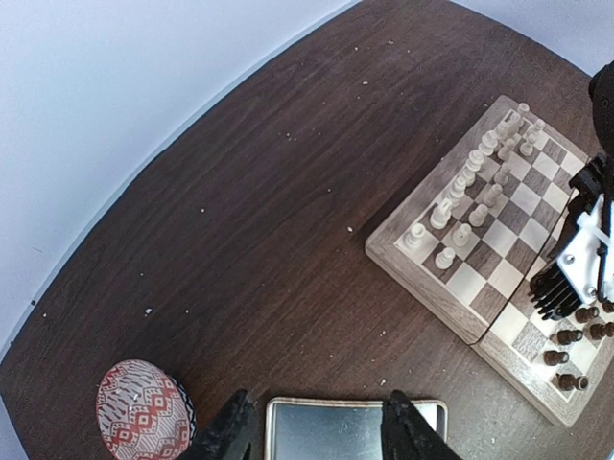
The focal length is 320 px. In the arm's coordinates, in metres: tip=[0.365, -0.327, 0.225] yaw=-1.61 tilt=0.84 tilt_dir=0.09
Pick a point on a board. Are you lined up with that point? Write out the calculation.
Board: at (470, 296)
Where the gripper would land if it went straight down: (350, 383)
Gap right in the picture ≈ 0.115 m
Gap up in the picture ≈ 0.073 m
Picture right, in the arm's axes = (cos(yaw), sin(yaw)) = (cos(-1.61), sin(-1.61)) = (-0.039, -0.999)
Picture up, in the arm's axes = (-sin(yaw), cos(yaw)) = (0.999, -0.039)
Move = gap right × picture right + gap up × picture up = 0.115 × (-0.039, -0.999) + 0.073 × (0.999, -0.039) = (0.068, -0.118) m
New position = tip + move = (0.365, -0.327) + (0.068, -0.118) = (0.433, -0.445) m
Length of the move = √(0.068² + (-0.118)²) = 0.136 m
Lined up (within 0.02 m)? 0.136 ≥ 0.02, so no
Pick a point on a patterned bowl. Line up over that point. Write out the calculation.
Patterned bowl: at (146, 414)
Where the gripper would land if it went straight down: (350, 383)
Gap right in the picture ≈ -0.219 m
Gap up in the picture ≈ -0.052 m
Picture right, in the arm's axes = (cos(yaw), sin(yaw)) = (cos(-1.61), sin(-1.61)) = (-0.039, -0.999)
Picture up, in the arm's axes = (-sin(yaw), cos(yaw)) = (0.999, -0.039)
Move = gap right × picture right + gap up × picture up = -0.219 × (-0.039, -0.999) + (-0.052) × (0.999, -0.039) = (-0.043, 0.221) m
New position = tip + move = (0.365, -0.327) + (-0.043, 0.221) = (0.322, -0.106) m
Length of the move = √((-0.043)² + 0.221²) = 0.225 m
Already lined up (within 0.02 m)? 0.225 ≥ 0.02, so no
